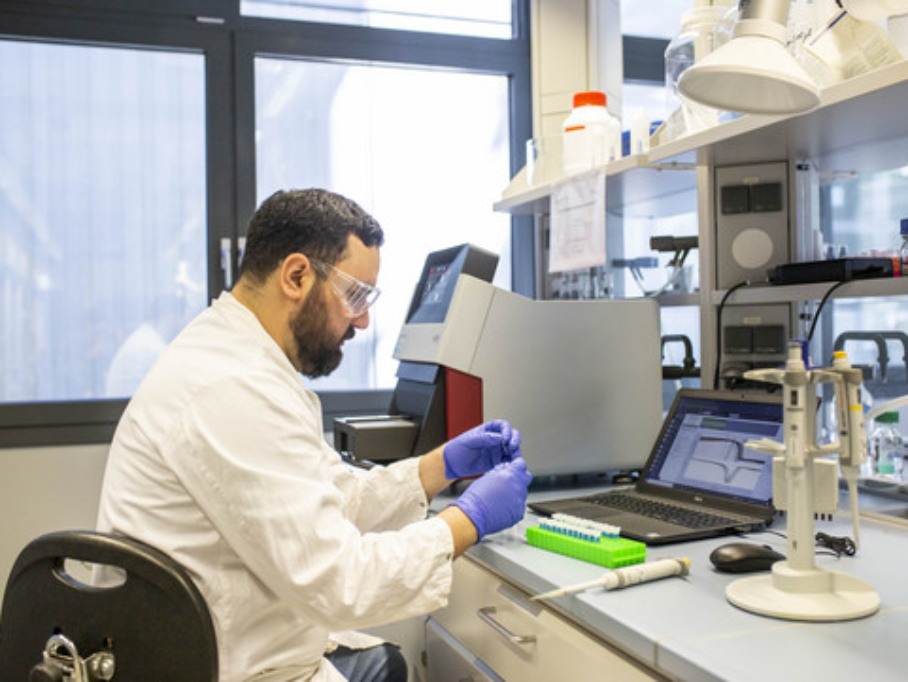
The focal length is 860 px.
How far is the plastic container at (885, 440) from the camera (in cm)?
175.6
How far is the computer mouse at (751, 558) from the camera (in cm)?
113.2
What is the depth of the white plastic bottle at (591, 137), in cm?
192.0
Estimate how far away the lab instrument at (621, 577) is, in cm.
110.0
